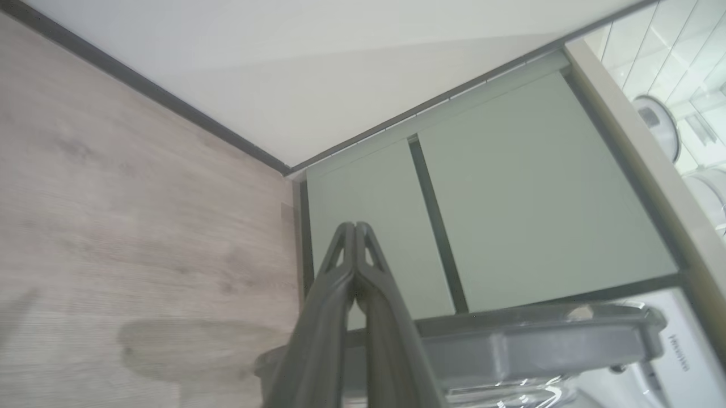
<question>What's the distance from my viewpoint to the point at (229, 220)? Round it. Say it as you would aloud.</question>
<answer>Seventy-six centimetres.</answer>
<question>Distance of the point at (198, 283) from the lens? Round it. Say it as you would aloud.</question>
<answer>Sixty-two centimetres.</answer>
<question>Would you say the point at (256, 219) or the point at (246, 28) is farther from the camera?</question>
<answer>The point at (256, 219).</answer>
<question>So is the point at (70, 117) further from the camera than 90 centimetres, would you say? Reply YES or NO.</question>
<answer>NO.</answer>
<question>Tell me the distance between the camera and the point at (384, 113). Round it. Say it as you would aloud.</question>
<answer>Eighty-three centimetres.</answer>
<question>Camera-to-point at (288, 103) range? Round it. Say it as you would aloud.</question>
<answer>Seventy-six centimetres.</answer>
